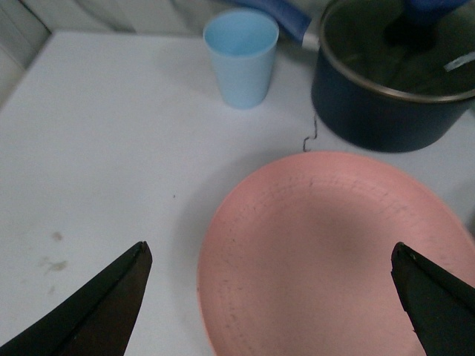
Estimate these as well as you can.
What does the arm have to do, in the gripper's frame, to bring its fingertips to the pink plate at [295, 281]?
A) right by 42 millimeters, down by 132 millimeters, forward by 100 millimeters
B) left by 42 millimeters, down by 132 millimeters, forward by 100 millimeters
C) right by 42 millimeters, up by 132 millimeters, forward by 100 millimeters
D) left by 42 millimeters, up by 132 millimeters, forward by 100 millimeters
A
